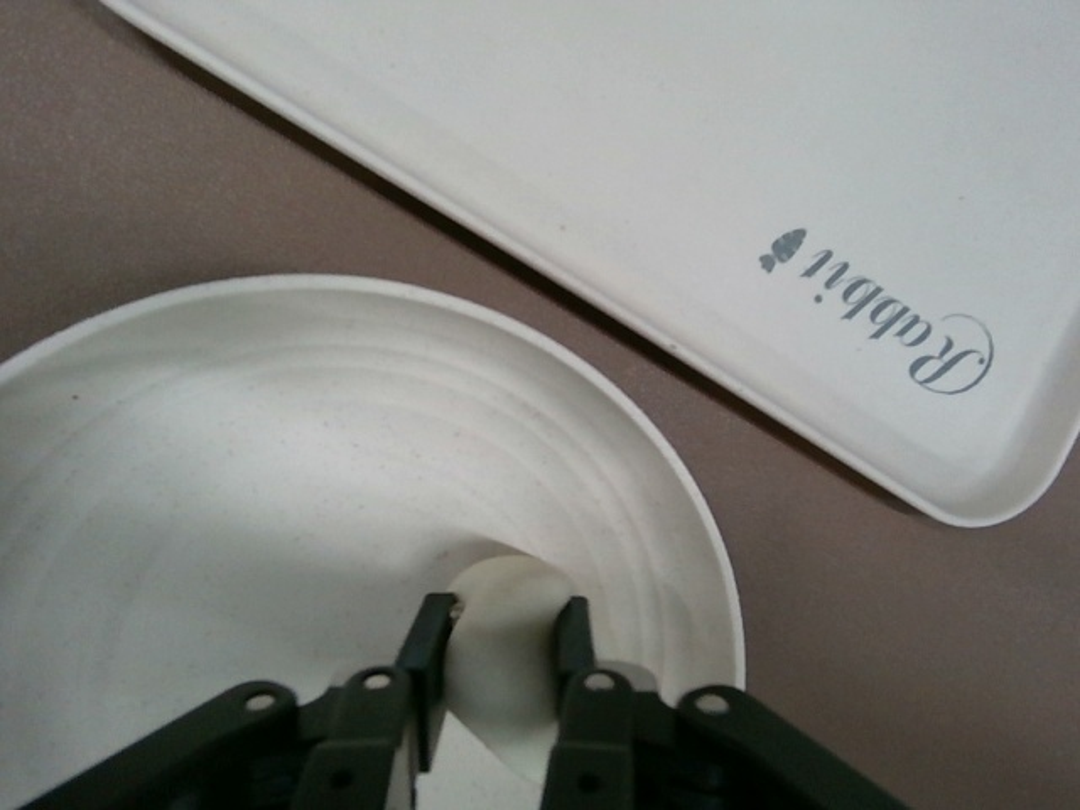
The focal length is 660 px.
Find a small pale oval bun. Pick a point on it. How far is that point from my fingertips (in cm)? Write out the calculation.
Where the fingertips would meet: pixel (504, 659), depth ≈ 16.4 cm
Small pale oval bun: pixel (500, 667), depth ≈ 13.5 cm
Forward = object depth − fingertip depth = 13.5 − 16.4 = -2.9 cm
Right of the fingertips ≈ 0.1 cm
Down from the fingertips ≈ -0.9 cm
Total distance = √(forward² + right² + down²) = √((-2.9)² + 0.1² + (-0.9)²) = 3.0 cm
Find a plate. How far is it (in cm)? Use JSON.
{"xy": [248, 464], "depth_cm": 14.9}
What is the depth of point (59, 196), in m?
0.14
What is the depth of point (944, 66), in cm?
18.8
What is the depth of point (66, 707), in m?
0.14
